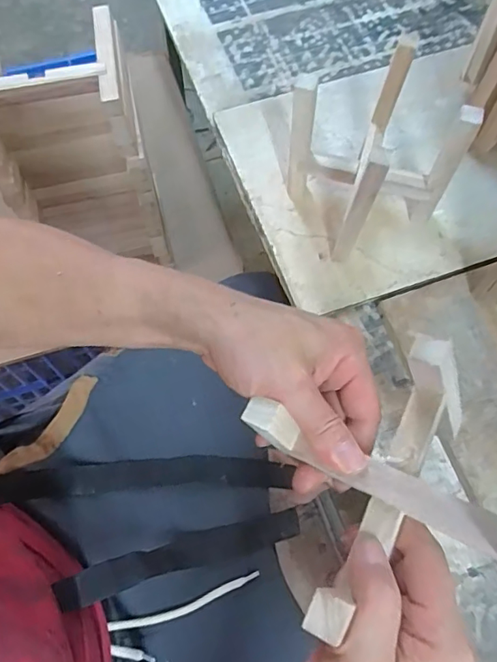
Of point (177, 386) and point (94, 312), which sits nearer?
point (94, 312)

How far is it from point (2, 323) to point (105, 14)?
41.7cm

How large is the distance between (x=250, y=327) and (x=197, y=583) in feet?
0.880

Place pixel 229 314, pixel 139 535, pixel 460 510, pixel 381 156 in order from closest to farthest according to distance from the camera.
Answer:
pixel 460 510, pixel 229 314, pixel 381 156, pixel 139 535

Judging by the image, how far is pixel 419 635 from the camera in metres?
0.251

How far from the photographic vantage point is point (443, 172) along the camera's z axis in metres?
0.493

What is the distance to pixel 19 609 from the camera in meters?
0.305

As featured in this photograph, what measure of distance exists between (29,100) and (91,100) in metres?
0.060

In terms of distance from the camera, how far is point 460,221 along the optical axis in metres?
0.568

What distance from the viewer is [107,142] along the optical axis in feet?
1.901

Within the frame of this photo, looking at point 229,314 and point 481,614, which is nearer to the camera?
point 229,314

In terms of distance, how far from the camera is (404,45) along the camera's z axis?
1.533 ft

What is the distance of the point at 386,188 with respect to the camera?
534mm

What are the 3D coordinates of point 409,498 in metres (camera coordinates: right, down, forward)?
(0.086, 0.089, 0.275)

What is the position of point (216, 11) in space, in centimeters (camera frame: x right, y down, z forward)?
(-4.4, -44.5, 72.0)

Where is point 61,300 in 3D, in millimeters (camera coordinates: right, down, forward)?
(-117, -19, 323)

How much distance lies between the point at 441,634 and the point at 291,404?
0.132 meters

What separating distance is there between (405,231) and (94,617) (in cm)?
46.3

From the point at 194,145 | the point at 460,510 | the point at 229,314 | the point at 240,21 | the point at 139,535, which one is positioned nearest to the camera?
the point at 460,510

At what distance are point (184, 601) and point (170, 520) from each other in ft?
0.219

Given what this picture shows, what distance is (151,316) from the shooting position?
319mm

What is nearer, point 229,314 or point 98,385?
point 229,314

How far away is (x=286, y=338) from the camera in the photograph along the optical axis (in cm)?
29.4
